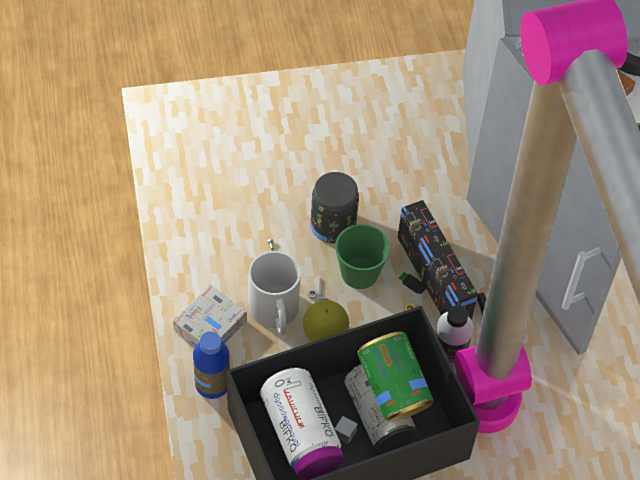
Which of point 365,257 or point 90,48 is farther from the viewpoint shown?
point 90,48

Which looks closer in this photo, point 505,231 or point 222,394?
point 505,231

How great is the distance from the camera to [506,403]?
2.186 m

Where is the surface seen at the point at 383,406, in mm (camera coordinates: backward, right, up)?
(-2083, 88, -231)

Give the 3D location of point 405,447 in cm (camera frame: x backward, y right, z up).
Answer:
(-204.8, 11.7, -28.3)

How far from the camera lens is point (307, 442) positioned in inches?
80.13

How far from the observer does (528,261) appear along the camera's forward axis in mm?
1859

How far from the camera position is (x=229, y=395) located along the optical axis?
2.144 meters

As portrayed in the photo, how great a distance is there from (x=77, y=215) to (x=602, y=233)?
1601 millimetres

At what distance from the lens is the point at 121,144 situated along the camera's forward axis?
3.464 m

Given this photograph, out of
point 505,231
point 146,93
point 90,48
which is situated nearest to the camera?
point 505,231

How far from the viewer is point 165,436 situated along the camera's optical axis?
3.062 m

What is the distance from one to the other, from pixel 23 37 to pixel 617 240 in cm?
239.4

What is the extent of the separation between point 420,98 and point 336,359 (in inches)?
21.81

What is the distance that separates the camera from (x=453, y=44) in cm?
366.6

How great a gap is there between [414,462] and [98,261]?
4.471ft

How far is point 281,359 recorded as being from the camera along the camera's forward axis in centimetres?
213.2
